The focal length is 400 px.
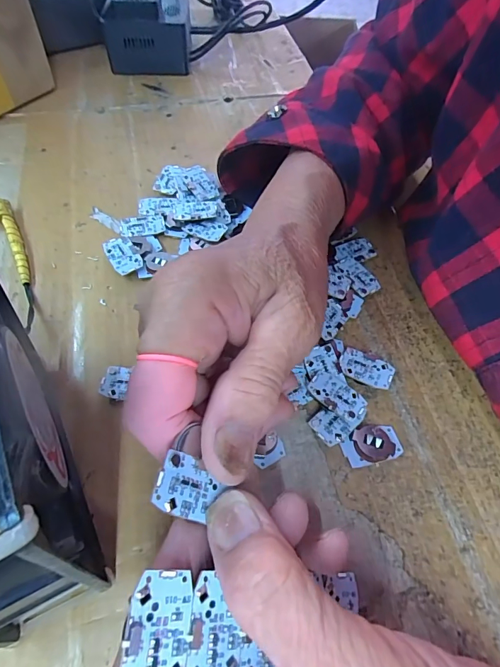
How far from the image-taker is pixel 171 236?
27.6cm

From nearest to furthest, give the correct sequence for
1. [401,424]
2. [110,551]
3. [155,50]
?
1. [110,551]
2. [401,424]
3. [155,50]

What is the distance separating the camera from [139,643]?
0.100 m

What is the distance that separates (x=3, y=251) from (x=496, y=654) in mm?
334

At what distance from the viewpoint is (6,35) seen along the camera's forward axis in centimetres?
31.0

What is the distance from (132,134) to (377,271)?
23.3cm

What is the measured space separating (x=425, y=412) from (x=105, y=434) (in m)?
0.169

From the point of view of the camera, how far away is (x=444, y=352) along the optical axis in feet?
0.780

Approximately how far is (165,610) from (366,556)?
107mm

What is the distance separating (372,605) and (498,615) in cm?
5.3

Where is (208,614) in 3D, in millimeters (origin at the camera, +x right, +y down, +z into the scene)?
(-12, 80, 114)

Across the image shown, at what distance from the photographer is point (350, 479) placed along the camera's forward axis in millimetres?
197

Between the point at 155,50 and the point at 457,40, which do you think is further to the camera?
the point at 155,50

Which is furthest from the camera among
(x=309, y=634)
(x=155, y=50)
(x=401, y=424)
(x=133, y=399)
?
(x=155, y=50)

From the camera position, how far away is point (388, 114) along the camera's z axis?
256mm

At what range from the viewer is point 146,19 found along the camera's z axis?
35.2 cm

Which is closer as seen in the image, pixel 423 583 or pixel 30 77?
pixel 423 583

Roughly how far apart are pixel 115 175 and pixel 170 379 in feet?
0.779

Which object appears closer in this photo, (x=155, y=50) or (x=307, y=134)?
(x=307, y=134)

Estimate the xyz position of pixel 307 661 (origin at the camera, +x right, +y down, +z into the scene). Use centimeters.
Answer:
(1.3, 7.2, 8.9)

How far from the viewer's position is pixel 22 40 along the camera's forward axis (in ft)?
1.056

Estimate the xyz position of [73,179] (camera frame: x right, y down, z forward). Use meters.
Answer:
(-0.133, -0.116, 0.304)

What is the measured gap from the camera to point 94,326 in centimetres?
23.7
